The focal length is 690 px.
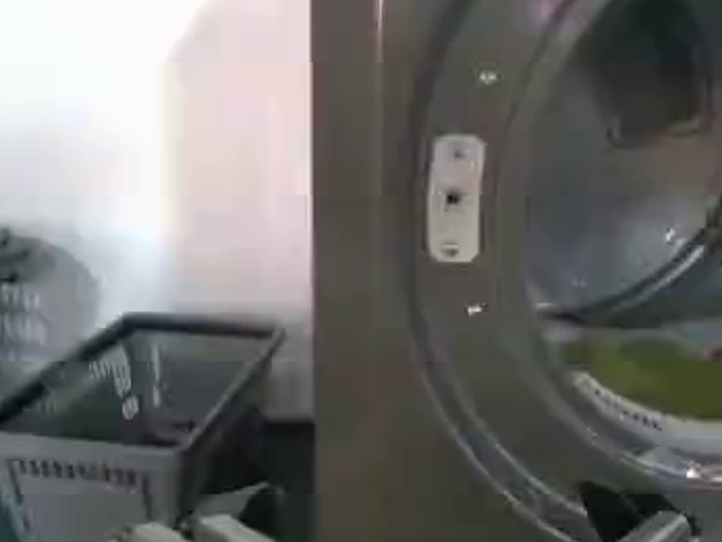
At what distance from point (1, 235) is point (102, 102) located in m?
0.026

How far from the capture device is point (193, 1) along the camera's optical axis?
0.103 metres

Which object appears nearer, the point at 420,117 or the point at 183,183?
the point at 420,117

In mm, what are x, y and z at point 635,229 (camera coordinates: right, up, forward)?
(44, 7, 108)

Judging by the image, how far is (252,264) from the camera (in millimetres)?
116

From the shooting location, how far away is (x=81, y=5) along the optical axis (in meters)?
0.105

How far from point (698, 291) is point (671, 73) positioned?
0.033 metres

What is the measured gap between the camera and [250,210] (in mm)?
113

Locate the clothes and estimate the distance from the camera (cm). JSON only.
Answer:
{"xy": [700, 374], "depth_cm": 8.3}

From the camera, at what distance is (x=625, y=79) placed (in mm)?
104

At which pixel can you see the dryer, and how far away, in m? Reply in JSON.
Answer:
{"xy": [368, 208], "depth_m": 0.045}

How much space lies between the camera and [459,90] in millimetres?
44

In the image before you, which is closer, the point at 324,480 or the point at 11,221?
the point at 324,480

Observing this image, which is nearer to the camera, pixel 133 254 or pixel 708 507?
pixel 708 507

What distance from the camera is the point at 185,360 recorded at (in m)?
0.119

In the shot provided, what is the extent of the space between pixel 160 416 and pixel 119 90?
55 millimetres

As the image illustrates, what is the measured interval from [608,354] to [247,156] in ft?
0.204

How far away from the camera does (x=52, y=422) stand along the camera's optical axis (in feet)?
0.318

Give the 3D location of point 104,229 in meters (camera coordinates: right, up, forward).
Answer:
(-0.043, 0.007, 0.116)
